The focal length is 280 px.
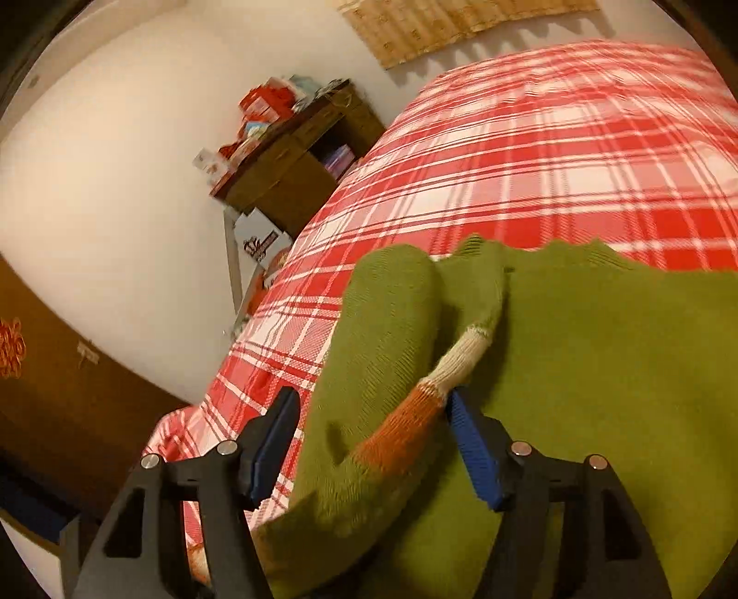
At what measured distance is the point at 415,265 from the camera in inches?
6.21

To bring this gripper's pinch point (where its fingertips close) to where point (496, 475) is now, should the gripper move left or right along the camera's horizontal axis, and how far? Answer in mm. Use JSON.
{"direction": "right", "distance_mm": 34}

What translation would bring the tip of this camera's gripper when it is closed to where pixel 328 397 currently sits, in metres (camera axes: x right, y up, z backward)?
(-0.023, -0.005, -0.015)

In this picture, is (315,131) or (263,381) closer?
(263,381)

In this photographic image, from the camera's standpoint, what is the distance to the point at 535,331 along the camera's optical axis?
0.457 ft

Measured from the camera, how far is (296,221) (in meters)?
1.50

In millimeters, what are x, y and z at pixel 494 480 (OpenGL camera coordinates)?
(34, -46, -64)

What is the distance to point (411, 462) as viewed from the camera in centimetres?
10.7

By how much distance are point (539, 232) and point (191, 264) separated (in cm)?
176.9

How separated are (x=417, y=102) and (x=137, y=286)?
63.88 inches

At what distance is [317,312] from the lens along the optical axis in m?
0.28

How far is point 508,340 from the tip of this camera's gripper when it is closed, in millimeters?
82

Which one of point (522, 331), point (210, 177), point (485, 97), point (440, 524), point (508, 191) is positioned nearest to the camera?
point (440, 524)

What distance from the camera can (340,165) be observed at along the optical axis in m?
1.62

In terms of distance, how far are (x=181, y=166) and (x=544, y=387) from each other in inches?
79.32

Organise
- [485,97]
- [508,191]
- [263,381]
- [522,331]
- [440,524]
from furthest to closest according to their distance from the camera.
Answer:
[485,97] > [263,381] > [508,191] > [522,331] > [440,524]

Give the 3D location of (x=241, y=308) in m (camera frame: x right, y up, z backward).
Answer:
(-0.823, 0.055, -1.677)

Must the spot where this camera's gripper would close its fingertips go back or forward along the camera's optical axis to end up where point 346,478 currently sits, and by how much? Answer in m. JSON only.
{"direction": "back", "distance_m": 0.028}

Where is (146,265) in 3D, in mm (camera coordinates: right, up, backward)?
(-1287, 300, -1228)

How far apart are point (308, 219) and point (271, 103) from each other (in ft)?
3.32

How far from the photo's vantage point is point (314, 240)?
41.7 cm

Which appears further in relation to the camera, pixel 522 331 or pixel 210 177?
pixel 210 177

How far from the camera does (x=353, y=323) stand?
158 mm

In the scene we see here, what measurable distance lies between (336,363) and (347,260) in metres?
0.18

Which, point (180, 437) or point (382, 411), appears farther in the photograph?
point (180, 437)

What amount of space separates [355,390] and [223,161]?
181.0cm

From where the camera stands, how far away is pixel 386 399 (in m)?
0.13
